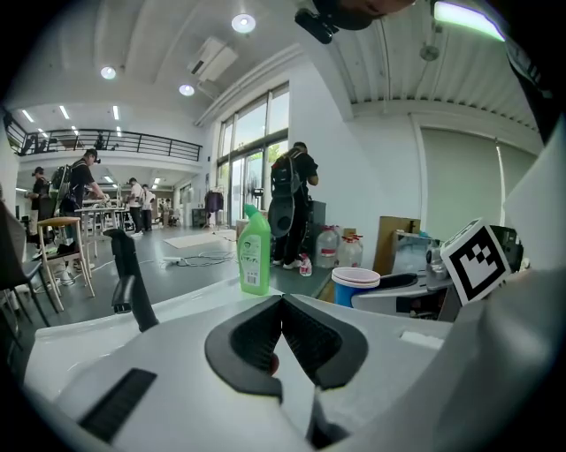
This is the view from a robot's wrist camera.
Prompt: From the camera, how far is point (x=274, y=273)? (in meters) No need to be exact.
Response: 1.5 metres

Prompt: From the camera, how far is point (x=214, y=146)? (in meters) No need to be exact.
Response: 4.3 metres

Prompt: From the camera, how far is point (x=192, y=217)? (in meters) No need to be exact.
Response: 4.8 metres

